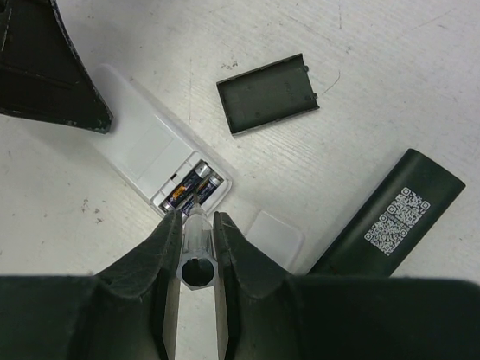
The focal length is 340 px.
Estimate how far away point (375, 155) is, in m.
0.224
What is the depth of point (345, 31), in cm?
23.0
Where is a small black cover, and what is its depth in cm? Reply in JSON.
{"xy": [272, 93], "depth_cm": 23.3}
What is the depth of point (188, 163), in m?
0.234
